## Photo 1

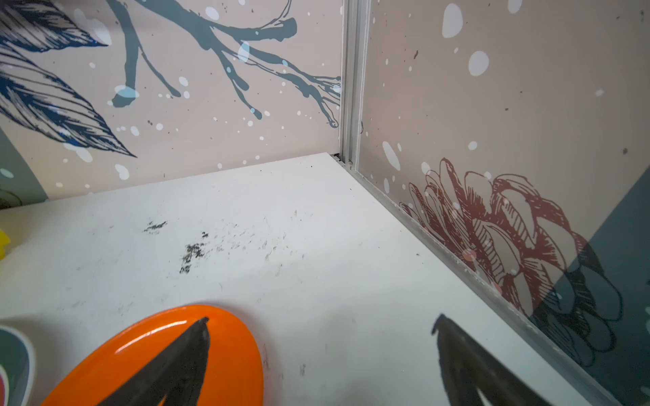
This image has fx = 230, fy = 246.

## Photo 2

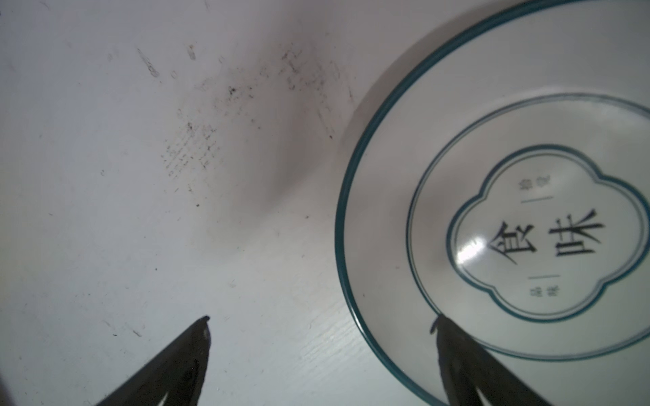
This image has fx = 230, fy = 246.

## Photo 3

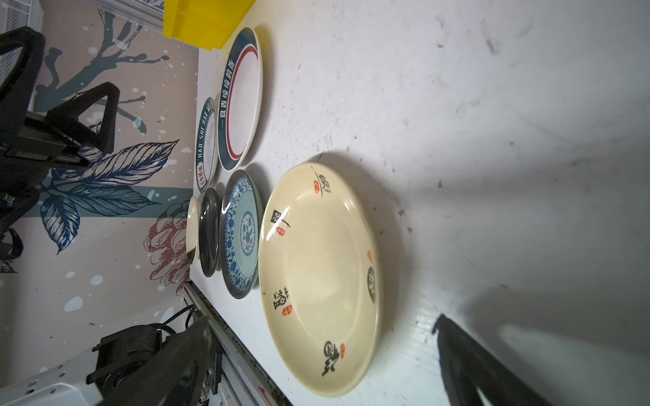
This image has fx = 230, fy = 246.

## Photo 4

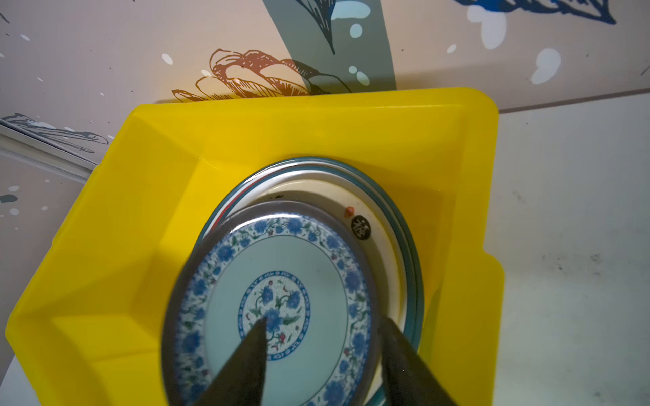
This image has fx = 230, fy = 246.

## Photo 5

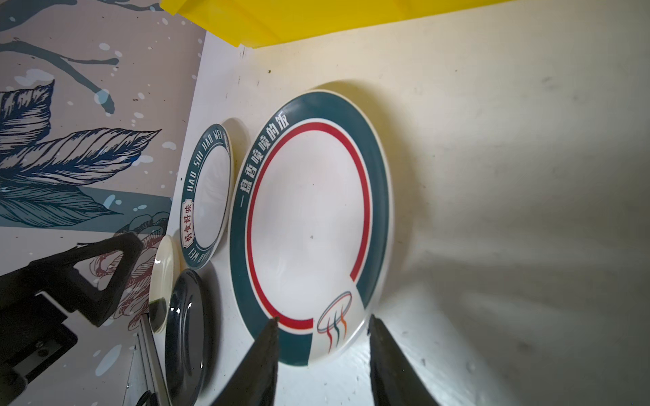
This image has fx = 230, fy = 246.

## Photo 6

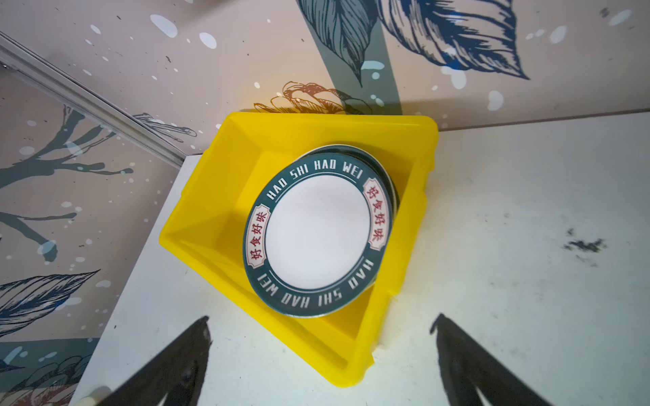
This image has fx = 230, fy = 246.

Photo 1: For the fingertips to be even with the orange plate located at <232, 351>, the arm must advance 6 cm.
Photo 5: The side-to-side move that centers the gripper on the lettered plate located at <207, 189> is 16 cm left.
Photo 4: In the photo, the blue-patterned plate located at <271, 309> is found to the left of the gripper.
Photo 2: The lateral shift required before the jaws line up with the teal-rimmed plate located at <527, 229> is 10 cm right.
